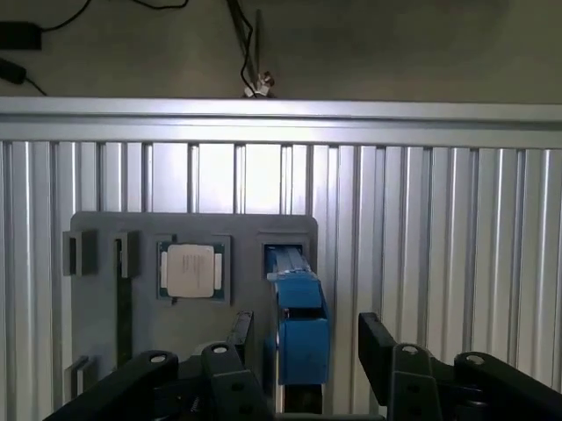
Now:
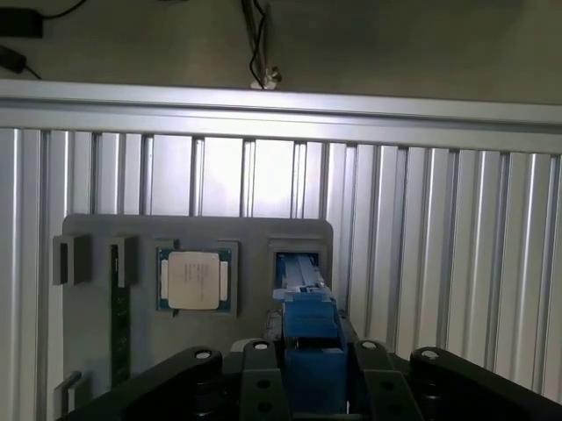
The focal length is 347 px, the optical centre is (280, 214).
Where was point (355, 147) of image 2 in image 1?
[337, 148]
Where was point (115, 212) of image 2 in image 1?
[119, 210]
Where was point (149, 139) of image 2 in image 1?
[149, 147]
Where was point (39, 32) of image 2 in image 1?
[38, 45]
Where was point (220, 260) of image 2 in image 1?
[215, 252]
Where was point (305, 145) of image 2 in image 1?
[291, 147]
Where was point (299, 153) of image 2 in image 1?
[286, 155]
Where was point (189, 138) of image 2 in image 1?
[185, 144]
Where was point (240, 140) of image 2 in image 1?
[231, 145]
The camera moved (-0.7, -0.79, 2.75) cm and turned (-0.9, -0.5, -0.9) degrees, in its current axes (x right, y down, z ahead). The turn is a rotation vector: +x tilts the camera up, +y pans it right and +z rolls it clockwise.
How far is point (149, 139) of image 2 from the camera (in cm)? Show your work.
Same point in image 1: (149, 147)
Lens distortion: small
With the camera's turn undone = (149, 147) rotated by (0.9, 0.5, 0.9) degrees = (153, 140)
Shift in x = 153 - 149 = 4 px, too small to triangulate
Estimated depth ~ 26.6 cm
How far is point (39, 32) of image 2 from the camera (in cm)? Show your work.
Same point in image 1: (38, 45)
Lens distortion: small
With the camera's turn undone = (38, 45) rotated by (0.9, 0.5, 0.9) degrees = (43, 35)
Shift in x = 43 - 39 = 4 px, too small to triangulate
Estimated depth ~ 105.5 cm
